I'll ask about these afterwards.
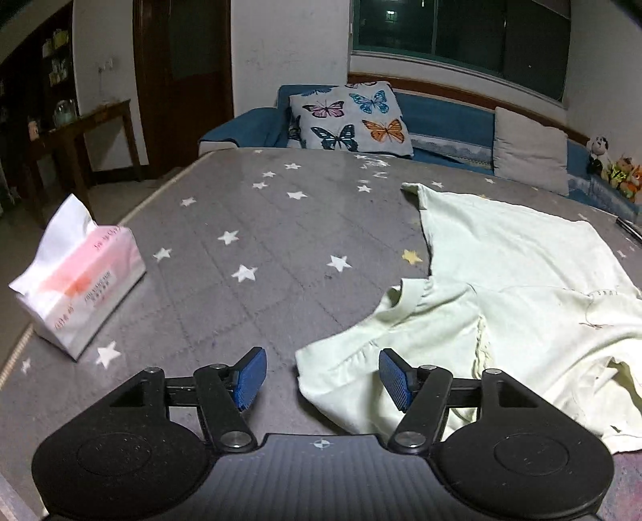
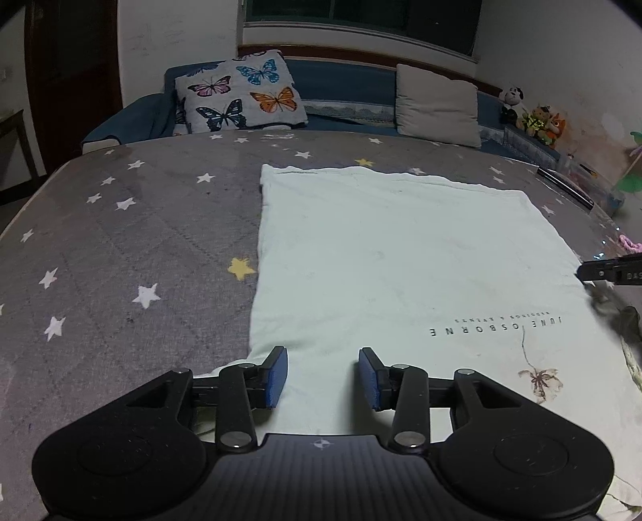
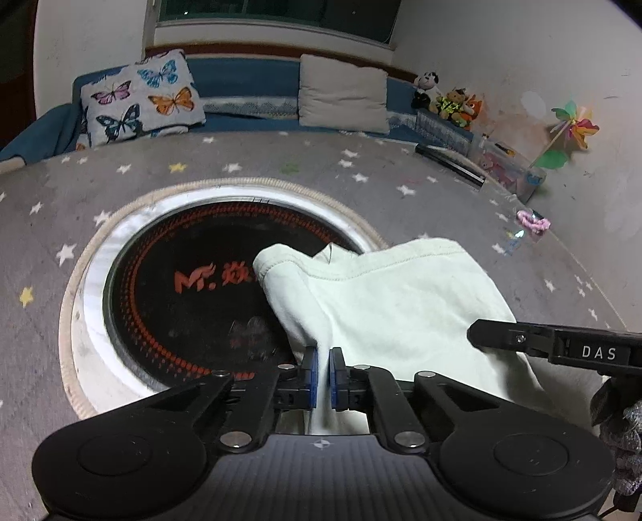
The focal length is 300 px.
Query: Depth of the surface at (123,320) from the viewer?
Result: The distance from the camera to the surface at (123,320) is 0.6 feet.
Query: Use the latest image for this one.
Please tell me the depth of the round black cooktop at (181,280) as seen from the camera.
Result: Relative to the camera, the round black cooktop at (181,280) sits at a depth of 0.7 feet.
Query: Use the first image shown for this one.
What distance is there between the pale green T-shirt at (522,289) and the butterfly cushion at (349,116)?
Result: A string stretched from the pale green T-shirt at (522,289) to the butterfly cushion at (349,116) would measure 4.7 feet.
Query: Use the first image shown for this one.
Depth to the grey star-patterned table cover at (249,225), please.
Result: Measured from the camera, the grey star-patterned table cover at (249,225) is 1.1 feet away.
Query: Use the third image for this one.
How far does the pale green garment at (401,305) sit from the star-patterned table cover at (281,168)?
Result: The actual distance between the star-patterned table cover at (281,168) and the pale green garment at (401,305) is close to 0.9 feet.
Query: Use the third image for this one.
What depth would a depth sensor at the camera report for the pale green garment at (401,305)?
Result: The pale green garment at (401,305) lies at roughly 0.6 feet from the camera.
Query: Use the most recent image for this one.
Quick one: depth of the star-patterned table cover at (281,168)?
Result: The depth of the star-patterned table cover at (281,168) is 1.2 feet.
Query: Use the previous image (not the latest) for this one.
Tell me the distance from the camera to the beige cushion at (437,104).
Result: The beige cushion at (437,104) has a depth from the camera of 4.8 feet.
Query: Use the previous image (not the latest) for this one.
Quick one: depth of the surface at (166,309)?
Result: The camera's distance to the surface at (166,309) comes out to 0.6 feet.
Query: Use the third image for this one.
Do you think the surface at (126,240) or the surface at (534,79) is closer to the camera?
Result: Out of the surface at (126,240) and the surface at (534,79), closest to the camera is the surface at (126,240).
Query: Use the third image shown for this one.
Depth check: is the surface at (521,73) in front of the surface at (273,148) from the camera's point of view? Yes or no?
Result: No.
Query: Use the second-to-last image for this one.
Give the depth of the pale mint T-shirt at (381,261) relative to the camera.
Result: The camera depth at the pale mint T-shirt at (381,261) is 0.8 feet.
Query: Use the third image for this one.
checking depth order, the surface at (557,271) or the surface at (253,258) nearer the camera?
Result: When the surface at (557,271) and the surface at (253,258) are compared by distance to the camera, the closer is the surface at (253,258).
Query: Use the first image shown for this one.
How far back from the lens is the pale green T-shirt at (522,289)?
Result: The pale green T-shirt at (522,289) is at a depth of 0.8 feet.
